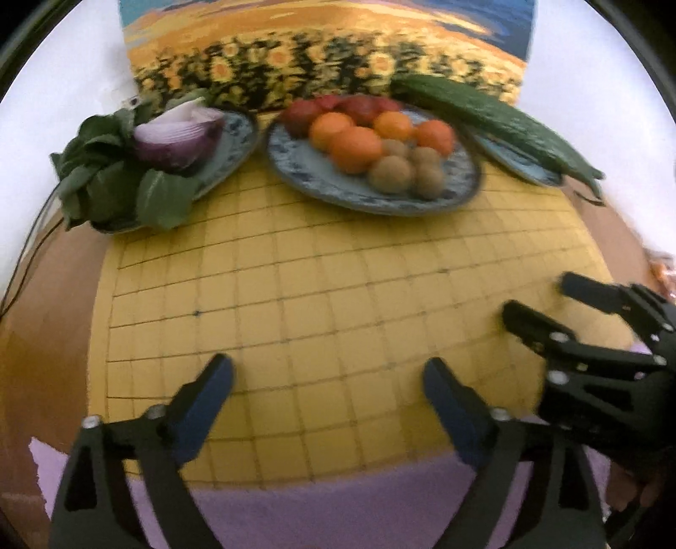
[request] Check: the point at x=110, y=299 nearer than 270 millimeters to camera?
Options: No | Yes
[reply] Yes
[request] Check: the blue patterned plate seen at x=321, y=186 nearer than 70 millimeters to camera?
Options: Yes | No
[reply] No
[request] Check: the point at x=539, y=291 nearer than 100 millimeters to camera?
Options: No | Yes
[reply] No
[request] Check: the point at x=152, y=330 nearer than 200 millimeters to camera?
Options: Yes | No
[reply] Yes
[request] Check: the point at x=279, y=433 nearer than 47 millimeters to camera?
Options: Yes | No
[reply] No
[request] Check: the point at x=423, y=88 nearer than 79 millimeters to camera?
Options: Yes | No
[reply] No
